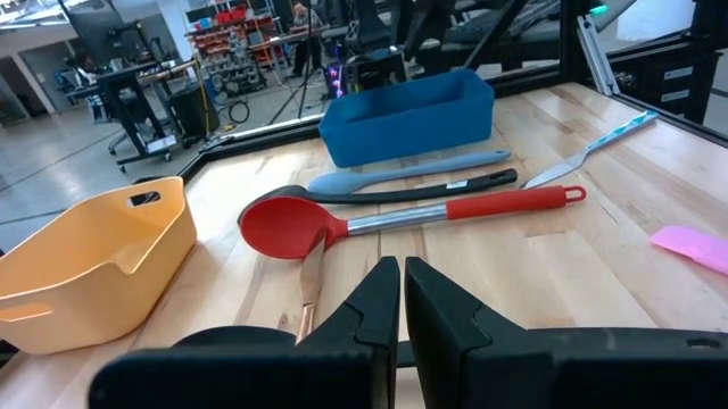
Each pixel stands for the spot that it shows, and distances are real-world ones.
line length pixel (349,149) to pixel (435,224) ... 21.8 cm.
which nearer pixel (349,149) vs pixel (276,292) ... Pixel (276,292).
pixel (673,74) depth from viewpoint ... 65.5 cm.
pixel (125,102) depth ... 378.0 cm.
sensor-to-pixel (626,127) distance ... 45.2 cm.
